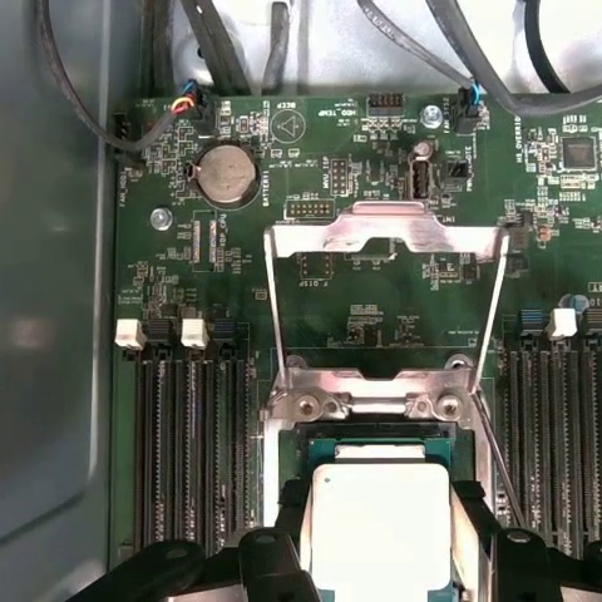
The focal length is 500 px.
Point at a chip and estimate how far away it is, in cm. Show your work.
Pixel: (577, 149)
Edges: (562, 153), (595, 153)
Size in the image = 595 - 562 = 33 px
Physical size ≈ 1.1 cm
Distance from the camera = focal length * physical size / size in the image = 500 * 1.1 / 33 = 16.7 cm
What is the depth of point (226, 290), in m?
0.171
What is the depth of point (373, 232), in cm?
12.5
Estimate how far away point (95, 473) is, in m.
0.161
